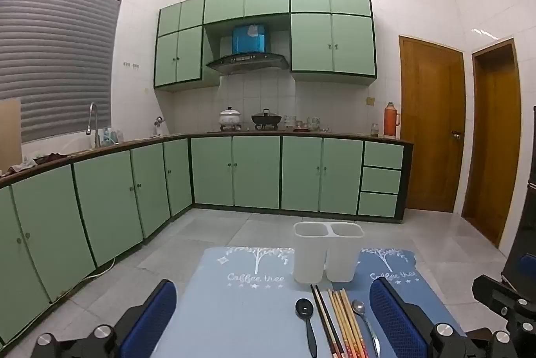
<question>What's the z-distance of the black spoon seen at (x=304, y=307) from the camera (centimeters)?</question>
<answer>43.6 centimeters</answer>
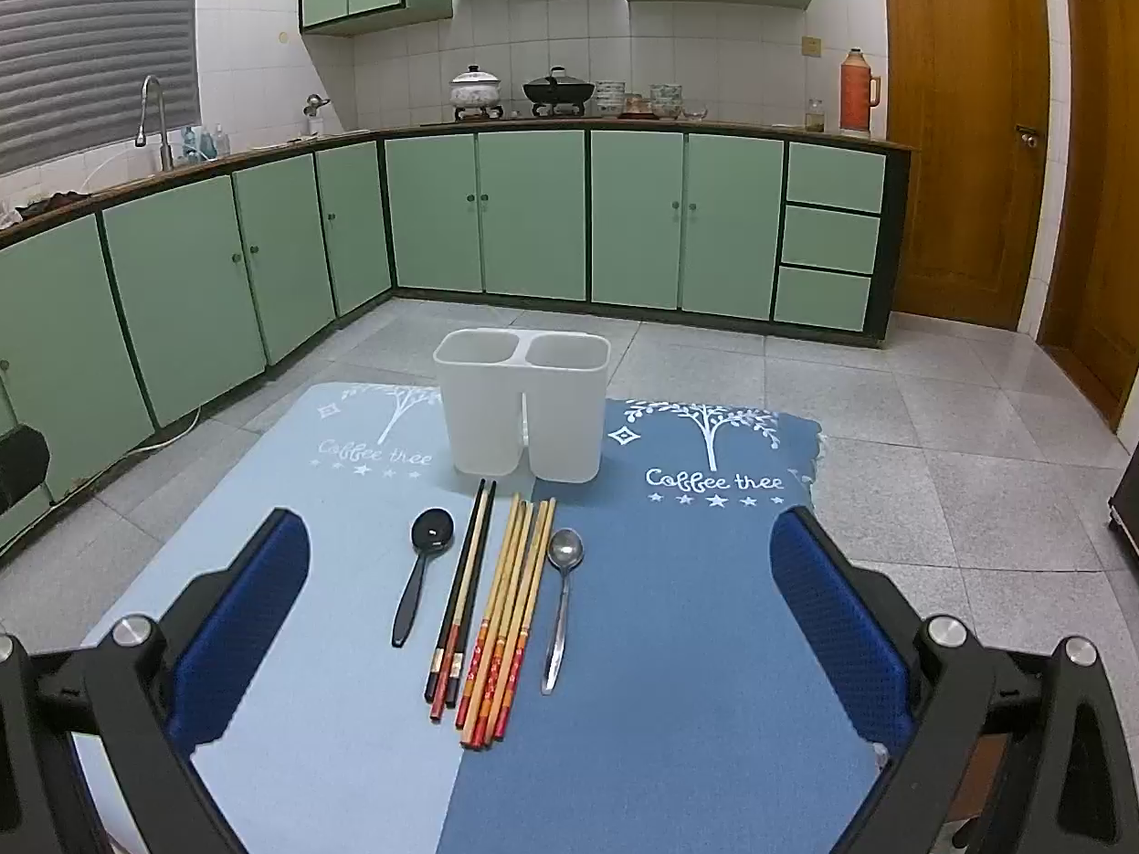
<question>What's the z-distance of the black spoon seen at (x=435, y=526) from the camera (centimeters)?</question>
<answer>44.7 centimeters</answer>
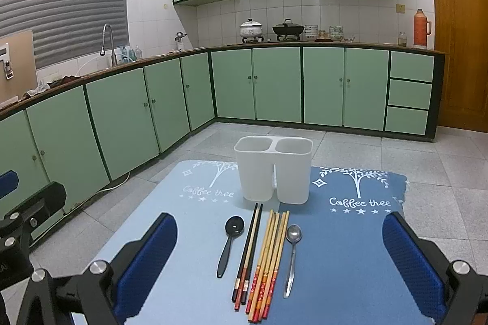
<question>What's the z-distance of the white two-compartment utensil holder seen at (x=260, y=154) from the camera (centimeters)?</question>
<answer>46.8 centimeters</answer>
